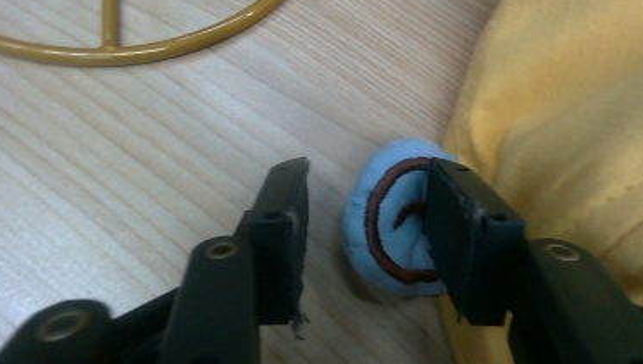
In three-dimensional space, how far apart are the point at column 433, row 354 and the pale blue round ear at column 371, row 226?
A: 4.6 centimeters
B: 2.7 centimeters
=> A
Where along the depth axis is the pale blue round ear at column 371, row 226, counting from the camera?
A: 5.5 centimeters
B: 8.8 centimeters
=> B
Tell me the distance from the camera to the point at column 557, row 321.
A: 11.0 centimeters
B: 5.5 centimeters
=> B
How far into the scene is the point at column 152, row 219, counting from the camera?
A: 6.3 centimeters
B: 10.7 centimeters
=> B
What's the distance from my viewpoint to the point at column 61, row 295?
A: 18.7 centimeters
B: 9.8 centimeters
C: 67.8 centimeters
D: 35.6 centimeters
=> B
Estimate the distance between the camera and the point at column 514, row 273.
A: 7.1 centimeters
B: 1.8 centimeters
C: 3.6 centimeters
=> A
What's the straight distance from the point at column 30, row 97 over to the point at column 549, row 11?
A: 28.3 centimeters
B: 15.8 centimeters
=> B
